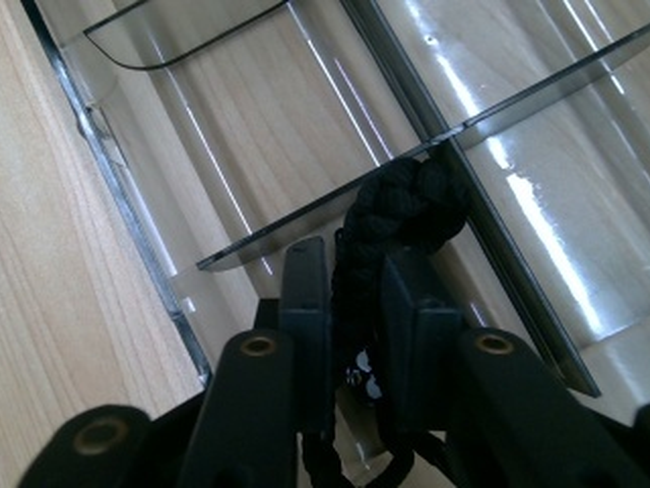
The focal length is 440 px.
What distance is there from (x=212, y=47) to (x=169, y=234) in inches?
2.18

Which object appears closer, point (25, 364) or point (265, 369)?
point (265, 369)

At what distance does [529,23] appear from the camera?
0.124m

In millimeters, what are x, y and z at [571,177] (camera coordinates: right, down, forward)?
(67, -18, 120)

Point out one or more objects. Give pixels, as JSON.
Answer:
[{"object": "black cord", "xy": [407, 204]}]

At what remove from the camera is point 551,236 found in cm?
11.9

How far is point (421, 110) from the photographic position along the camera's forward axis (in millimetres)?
121

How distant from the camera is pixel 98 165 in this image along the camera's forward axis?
4.92 inches

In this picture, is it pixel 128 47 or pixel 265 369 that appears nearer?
pixel 265 369

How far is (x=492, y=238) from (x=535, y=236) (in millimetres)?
12

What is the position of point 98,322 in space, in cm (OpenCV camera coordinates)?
(-6.3, 2.2, 12.1)

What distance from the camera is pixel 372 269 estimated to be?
91 millimetres

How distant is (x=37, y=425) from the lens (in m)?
0.120

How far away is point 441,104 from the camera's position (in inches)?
4.84

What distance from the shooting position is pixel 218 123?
0.125m

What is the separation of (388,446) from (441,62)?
0.100m

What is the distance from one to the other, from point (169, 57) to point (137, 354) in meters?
0.085
